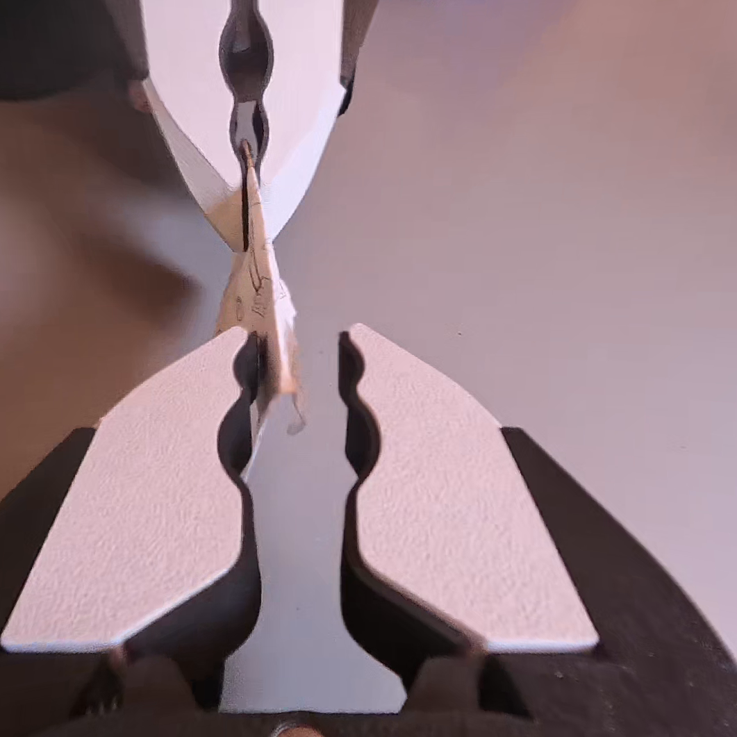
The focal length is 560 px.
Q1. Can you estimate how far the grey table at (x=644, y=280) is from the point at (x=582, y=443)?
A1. Around 3.4 inches.

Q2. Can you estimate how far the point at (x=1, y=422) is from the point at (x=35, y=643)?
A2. Around 6.5 inches.

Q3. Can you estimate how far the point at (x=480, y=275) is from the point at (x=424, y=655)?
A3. Around 7.8 inches.

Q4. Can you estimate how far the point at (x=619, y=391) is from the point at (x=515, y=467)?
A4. Around 5.9 inches.

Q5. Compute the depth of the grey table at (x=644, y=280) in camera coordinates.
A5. Around 10.0 inches.

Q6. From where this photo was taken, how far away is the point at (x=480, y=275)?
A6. Around 9.7 inches.

